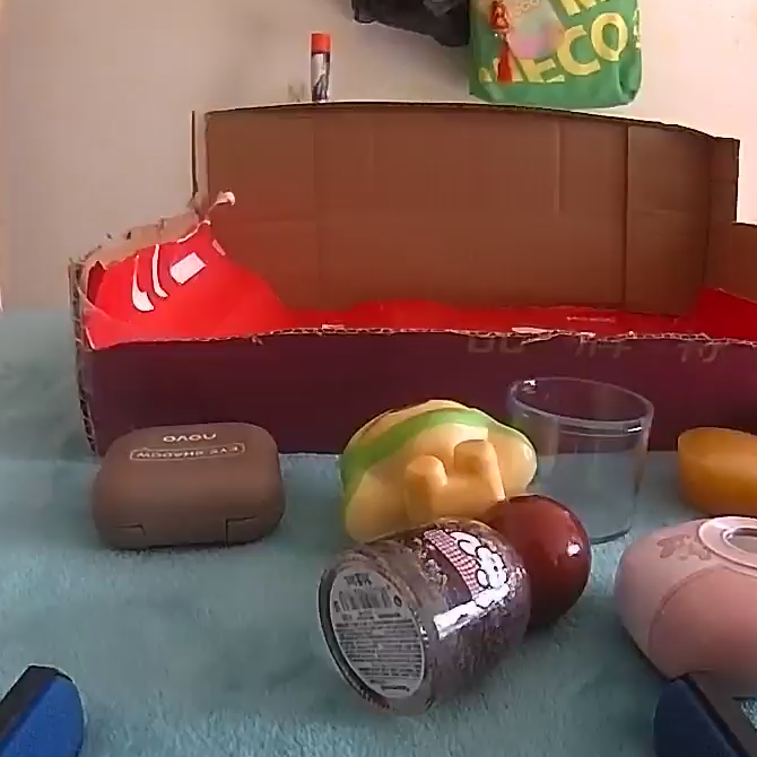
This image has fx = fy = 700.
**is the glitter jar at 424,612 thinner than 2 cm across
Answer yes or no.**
No

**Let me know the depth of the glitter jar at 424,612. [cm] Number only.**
10.3

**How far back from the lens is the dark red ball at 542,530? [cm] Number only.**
13.0

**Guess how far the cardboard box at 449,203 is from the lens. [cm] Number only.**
42.7

